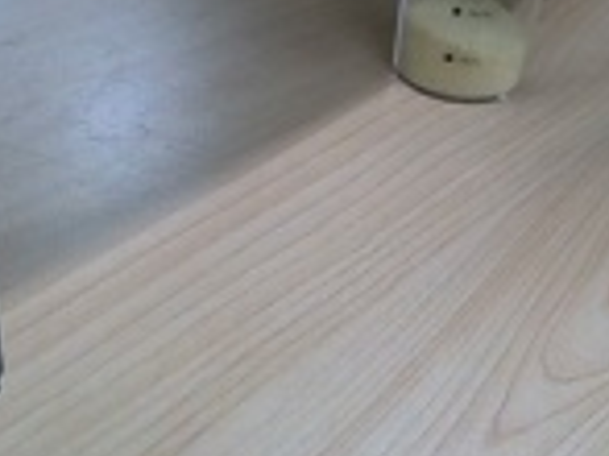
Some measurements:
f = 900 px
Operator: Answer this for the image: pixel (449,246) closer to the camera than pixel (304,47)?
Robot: Yes.
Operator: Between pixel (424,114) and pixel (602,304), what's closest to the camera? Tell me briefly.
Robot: Going with pixel (602,304).
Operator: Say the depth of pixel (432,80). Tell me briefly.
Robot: Depth: 16.2 inches.
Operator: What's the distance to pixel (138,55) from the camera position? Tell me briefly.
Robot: About 17.1 inches from the camera.
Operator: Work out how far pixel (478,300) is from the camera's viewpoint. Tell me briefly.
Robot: Somewhere near 12.2 inches.
